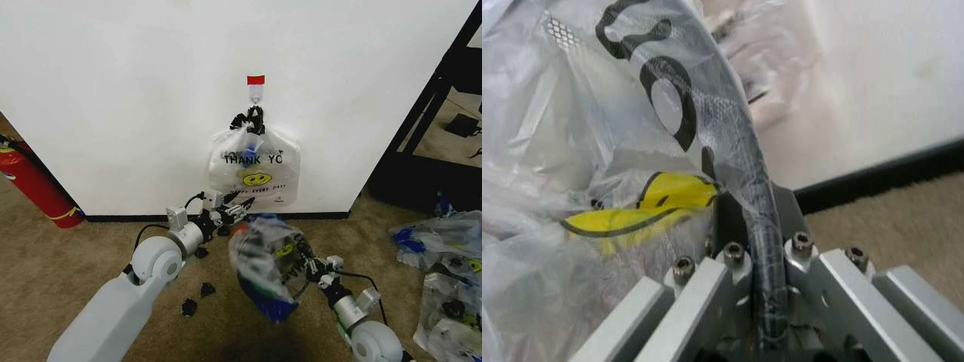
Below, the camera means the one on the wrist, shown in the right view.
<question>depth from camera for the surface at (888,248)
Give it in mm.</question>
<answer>375 millimetres.</answer>
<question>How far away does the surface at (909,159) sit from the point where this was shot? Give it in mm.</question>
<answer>396 millimetres.</answer>
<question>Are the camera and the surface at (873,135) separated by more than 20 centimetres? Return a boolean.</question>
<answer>True</answer>
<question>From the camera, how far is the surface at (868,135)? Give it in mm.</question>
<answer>390 millimetres.</answer>
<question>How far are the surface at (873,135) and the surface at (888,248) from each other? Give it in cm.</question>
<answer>13.1 centimetres.</answer>
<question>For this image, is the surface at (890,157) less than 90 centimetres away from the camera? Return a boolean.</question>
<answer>True</answer>
